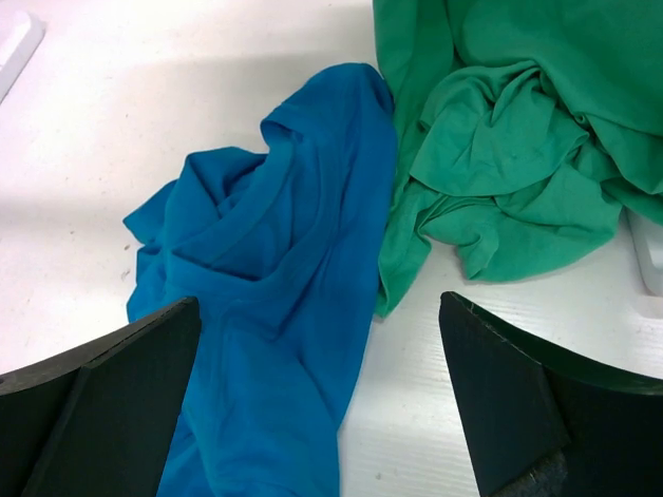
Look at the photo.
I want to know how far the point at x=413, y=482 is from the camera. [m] I'd say 0.255 m.
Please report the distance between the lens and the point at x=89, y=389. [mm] Maybe 82 mm.
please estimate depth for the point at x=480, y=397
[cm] Roughly 10.7 cm.
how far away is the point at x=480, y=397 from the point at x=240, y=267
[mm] Somewhere around 201 mm.
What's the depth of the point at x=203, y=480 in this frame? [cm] Roughly 24.8 cm.
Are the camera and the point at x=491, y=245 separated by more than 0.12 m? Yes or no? Yes.
